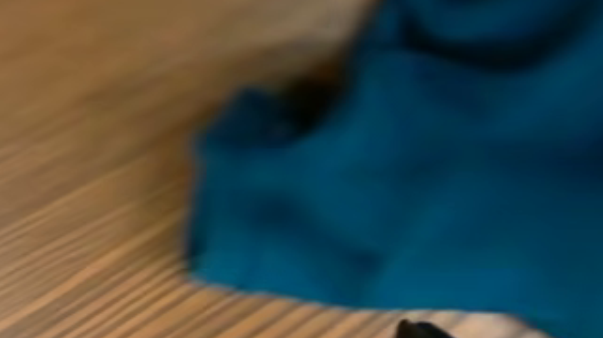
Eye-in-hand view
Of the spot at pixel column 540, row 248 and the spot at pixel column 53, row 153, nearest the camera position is the spot at pixel column 53, row 153.
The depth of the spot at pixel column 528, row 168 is 24.7 centimetres.
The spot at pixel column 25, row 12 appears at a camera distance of 20.0 centimetres.
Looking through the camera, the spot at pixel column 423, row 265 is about 23.8 centimetres away.
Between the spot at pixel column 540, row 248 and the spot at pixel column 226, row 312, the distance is 12.0 centimetres.
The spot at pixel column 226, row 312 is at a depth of 23.6 centimetres.
